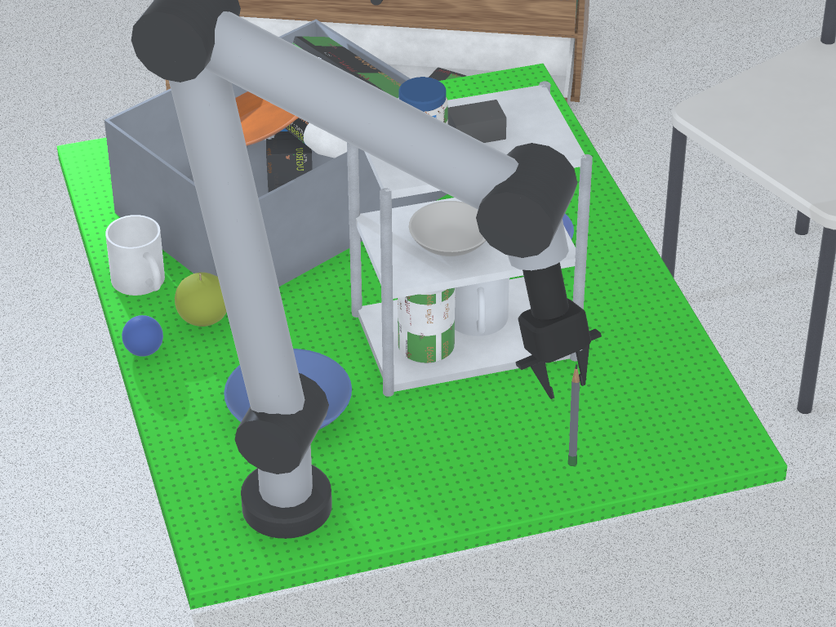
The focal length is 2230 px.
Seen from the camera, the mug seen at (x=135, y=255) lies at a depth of 10.3 feet.
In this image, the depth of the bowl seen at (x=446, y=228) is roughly 9.9 feet.
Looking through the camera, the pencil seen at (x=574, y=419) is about 8.5 feet away.
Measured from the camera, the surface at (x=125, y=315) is 10.4 feet away.
